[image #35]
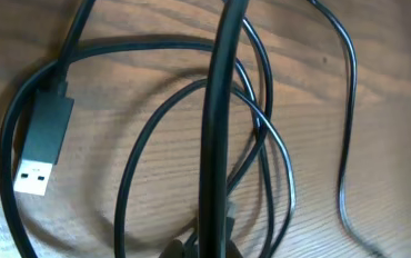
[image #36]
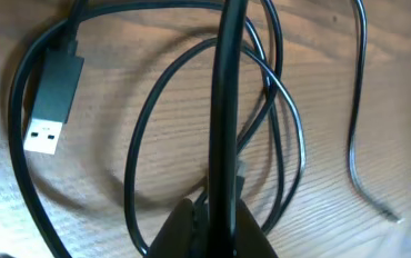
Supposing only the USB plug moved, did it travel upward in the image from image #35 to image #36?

yes

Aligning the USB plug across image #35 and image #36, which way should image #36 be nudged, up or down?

down

